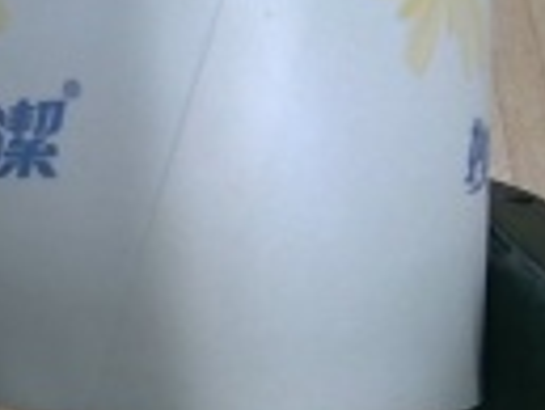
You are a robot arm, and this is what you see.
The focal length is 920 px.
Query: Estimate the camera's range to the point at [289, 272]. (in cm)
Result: 6.4 centimetres
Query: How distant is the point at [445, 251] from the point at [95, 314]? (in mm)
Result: 27 millimetres
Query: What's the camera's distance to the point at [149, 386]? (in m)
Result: 0.064 metres
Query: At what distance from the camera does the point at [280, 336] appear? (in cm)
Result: 6.5 centimetres
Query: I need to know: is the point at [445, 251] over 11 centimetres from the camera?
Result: no
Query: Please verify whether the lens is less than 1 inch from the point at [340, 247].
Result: no
